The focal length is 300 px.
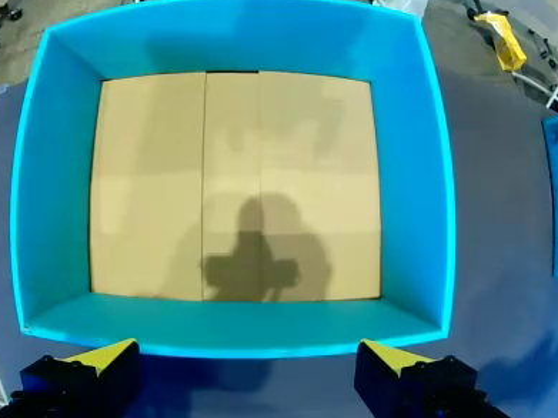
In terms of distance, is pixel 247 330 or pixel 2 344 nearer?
pixel 247 330

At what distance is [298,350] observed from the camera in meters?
0.200

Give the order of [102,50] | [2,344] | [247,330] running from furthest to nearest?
[2,344]
[102,50]
[247,330]

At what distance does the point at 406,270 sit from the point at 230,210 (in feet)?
0.662

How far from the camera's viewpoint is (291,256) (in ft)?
1.114

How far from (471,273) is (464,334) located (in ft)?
0.305

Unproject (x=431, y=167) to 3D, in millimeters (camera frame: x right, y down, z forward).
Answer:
(136, -38, 244)

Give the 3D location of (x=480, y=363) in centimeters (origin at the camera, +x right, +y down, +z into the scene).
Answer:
(33.6, 23.8, 36.4)

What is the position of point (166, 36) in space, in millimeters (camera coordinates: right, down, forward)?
(-112, -183, 263)

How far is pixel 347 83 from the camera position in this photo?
1.191 ft

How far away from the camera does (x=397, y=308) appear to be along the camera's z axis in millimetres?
292

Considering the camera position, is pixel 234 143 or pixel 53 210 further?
pixel 234 143

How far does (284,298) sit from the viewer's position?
1.098ft

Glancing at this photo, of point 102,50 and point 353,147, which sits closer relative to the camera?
point 102,50

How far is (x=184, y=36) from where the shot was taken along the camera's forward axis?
267 mm

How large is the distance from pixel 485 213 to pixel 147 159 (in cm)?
47.4

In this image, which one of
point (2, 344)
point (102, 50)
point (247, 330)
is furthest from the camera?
point (2, 344)

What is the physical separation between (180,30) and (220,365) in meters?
0.380

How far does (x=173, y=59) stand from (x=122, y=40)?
7.0 cm

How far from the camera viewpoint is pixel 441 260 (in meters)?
0.225

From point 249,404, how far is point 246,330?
6.77 inches

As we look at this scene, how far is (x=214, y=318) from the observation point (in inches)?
10.37

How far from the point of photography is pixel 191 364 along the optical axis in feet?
1.056
